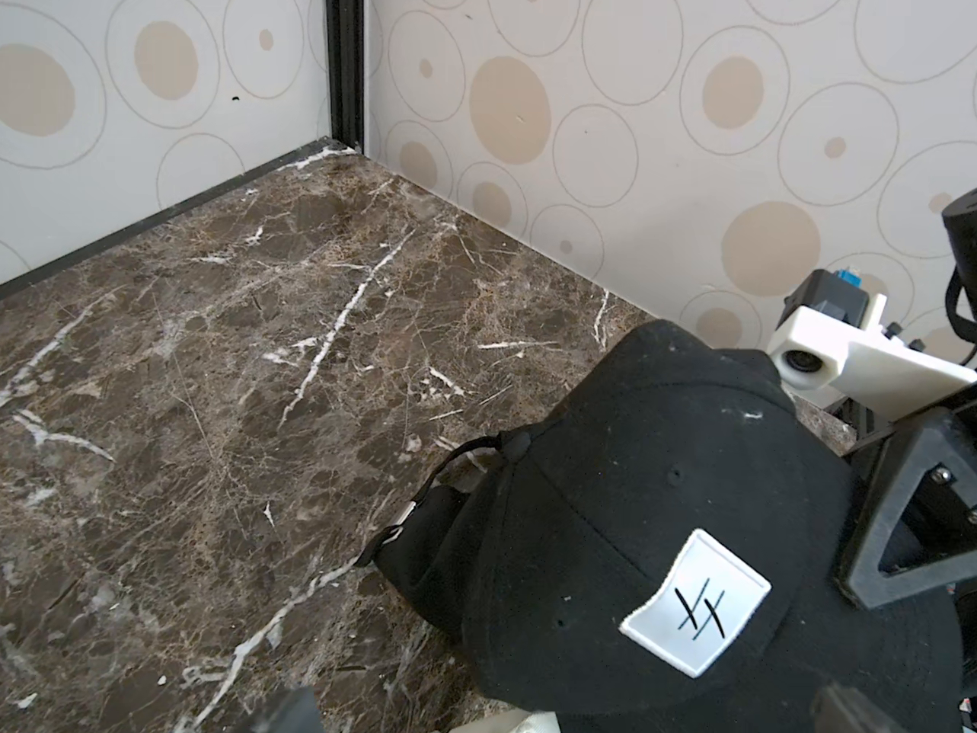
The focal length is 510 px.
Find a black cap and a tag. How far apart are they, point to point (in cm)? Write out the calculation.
Black cap: pixel (673, 457), depth ≈ 20.0 cm
Tag: pixel (688, 622), depth ≈ 20.4 cm
Gap in the image plane ≈ 6.3 cm
Depth gap = 20.4 - 20.0 = 0.4 cm
Distance = √(gap in the image plane² + depth gap²) = √(6.3² + 0.4²) = 6.3 cm
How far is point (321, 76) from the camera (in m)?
0.612
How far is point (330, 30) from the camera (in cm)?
58.5
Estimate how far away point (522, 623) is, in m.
0.214
